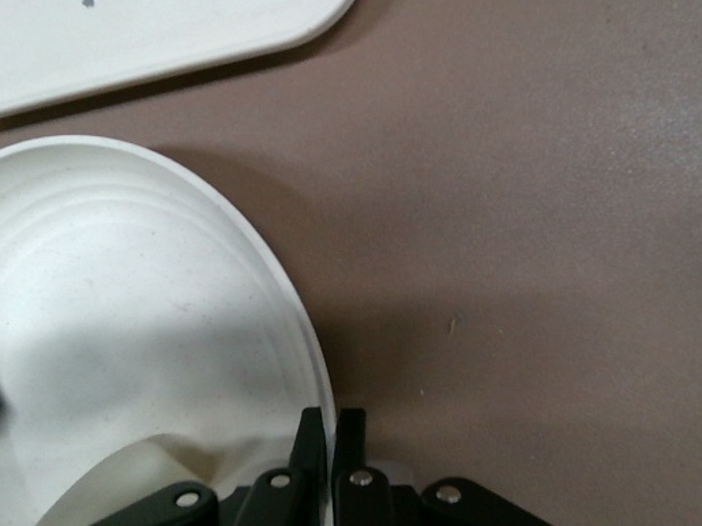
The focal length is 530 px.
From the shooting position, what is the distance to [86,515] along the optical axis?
18.1 centimetres

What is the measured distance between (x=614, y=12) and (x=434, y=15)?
0.168 feet

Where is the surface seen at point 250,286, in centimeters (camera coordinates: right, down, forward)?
(-3.2, 0.8, 17.1)

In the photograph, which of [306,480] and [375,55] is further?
[375,55]

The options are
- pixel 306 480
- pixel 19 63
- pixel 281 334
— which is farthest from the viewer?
pixel 19 63

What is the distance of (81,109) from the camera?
19.8 cm

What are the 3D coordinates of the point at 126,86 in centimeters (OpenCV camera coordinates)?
(-7.9, -6.2, 18.5)

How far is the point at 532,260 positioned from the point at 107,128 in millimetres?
156

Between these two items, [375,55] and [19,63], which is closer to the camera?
[375,55]

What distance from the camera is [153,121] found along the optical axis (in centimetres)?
18.8

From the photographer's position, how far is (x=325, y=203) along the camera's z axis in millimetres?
171

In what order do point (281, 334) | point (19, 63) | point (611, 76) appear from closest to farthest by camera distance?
point (611, 76) → point (281, 334) → point (19, 63)

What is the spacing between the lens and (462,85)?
0.513 feet

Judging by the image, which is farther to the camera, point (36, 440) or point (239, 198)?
point (36, 440)

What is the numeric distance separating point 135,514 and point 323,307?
81 mm

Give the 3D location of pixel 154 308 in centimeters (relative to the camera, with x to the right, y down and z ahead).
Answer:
(-6.6, 1.5, 18.1)

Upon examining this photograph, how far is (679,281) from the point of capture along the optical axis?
5.56 inches

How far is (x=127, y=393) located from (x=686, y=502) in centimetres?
17.7

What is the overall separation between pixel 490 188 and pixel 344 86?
0.057 m

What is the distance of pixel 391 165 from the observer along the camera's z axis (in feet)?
0.537

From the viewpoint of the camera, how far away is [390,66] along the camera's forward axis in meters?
0.163

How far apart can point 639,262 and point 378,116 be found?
8.8 centimetres

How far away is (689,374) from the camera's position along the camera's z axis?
5.56 inches
